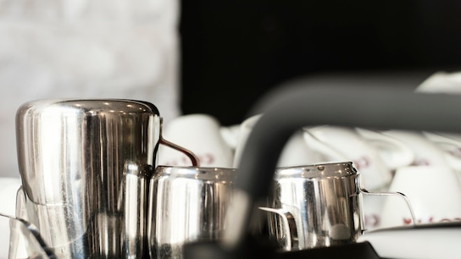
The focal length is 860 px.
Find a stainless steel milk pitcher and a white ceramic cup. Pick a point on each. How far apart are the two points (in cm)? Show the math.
Stainless steel milk pitcher: pixel (89, 175), depth ≈ 51.7 cm
White ceramic cup: pixel (350, 151), depth ≈ 72.2 cm
Gap across the image ≈ 19.5 cm
Depth gap = 72.2 - 51.7 = 20.5 cm
Total distance = sqrt(gap across the image^2 + depth gap^2) = sqrt(19.5^2 + 20.5^2) = 28.3 cm
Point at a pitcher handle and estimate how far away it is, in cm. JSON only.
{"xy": [397, 195], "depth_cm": 59.9}
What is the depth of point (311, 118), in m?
0.33
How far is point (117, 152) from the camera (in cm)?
52.5
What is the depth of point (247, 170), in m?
0.34
